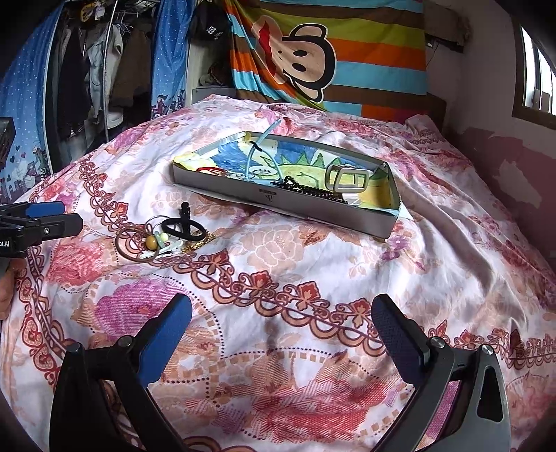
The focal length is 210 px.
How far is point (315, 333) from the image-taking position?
15.2cm

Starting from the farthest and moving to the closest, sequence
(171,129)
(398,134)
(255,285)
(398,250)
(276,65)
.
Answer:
(276,65), (398,134), (171,129), (398,250), (255,285)

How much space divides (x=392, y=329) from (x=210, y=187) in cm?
29.7

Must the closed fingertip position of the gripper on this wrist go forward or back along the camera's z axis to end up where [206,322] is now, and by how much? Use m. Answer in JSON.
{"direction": "forward", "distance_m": 0.026}

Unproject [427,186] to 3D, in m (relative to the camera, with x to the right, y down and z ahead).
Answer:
(0.446, -0.145, 0.520)

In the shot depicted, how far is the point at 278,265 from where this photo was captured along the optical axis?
213 millimetres

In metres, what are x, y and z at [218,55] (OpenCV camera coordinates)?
(-0.468, -1.372, 1.157)

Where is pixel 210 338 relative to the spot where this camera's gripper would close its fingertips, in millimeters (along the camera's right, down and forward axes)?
(-54, 43, 15)

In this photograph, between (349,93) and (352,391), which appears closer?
(352,391)

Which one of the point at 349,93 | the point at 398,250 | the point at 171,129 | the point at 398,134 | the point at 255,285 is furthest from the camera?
the point at 349,93

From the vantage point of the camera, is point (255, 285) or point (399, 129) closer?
point (255, 285)

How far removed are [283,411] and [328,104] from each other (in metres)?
1.709

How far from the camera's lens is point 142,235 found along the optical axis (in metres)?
0.234

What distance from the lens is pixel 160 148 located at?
378 millimetres

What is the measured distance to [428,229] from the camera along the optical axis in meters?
0.271

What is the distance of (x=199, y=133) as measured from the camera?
16.70 inches

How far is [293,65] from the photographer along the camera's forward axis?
1.213 metres

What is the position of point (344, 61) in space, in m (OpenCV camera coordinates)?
(0.482, -1.276, 1.131)

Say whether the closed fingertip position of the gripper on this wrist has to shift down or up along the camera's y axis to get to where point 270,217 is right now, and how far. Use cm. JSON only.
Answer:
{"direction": "up", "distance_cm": 5.8}

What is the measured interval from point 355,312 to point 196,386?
136 millimetres

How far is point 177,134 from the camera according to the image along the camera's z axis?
0.424 meters

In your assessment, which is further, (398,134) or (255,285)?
(398,134)

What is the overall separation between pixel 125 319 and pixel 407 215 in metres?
0.397

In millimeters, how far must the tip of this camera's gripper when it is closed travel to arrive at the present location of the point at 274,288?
58

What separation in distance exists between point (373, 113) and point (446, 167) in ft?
2.653

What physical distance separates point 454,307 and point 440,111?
1.816 m

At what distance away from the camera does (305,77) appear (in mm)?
1258
